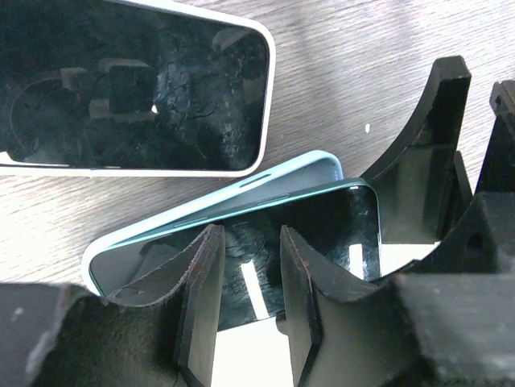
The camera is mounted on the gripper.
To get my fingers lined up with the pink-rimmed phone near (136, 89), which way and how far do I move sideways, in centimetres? 4.9 centimetres left
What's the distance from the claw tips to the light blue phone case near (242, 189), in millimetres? 35 millimetres
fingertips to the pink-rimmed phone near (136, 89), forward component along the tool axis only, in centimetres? 4.1 centimetres
